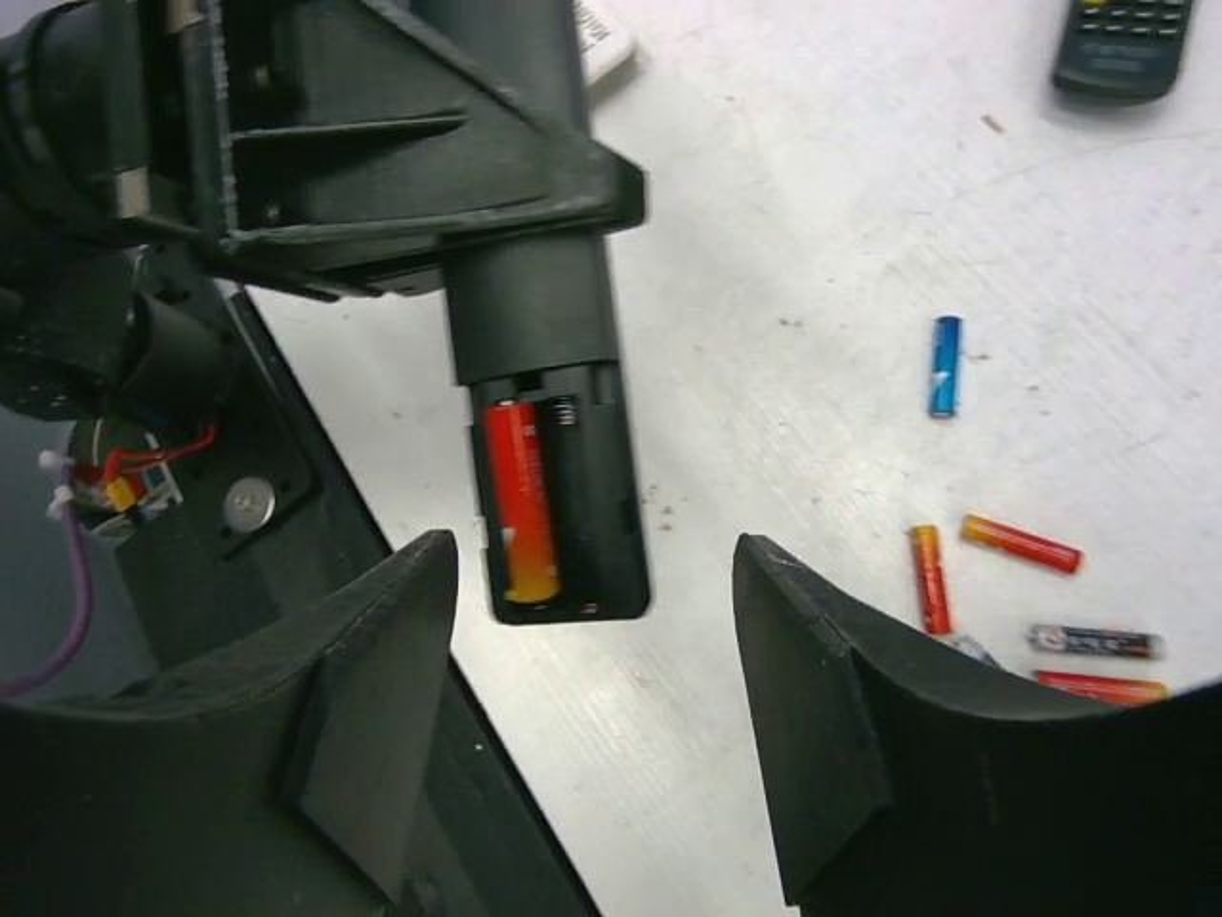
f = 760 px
Depth to the black remote control, please. Roughly is fine. Tell me briefly.

Close to 0.31 m.

What's the grasp width for the red-orange battery at [516, 453]? Roughly is fine. Tell me briefly.

Probably around 0.01 m.

Length of the red-orange battery at [516, 453] (longest side)? Roughly is fine. Tell me briefly.

It measures roughly 0.04 m.

Find the distance between the blue battery at [944, 383] and the camera. Roughly is fine. Tell me briefly.

About 0.31 m from the camera.

Please determine how far apart the blue battery at [944, 383] and the black remote control at [1121, 46] are. Roughly is fine. Tell me briefly.

Looks like 0.16 m.

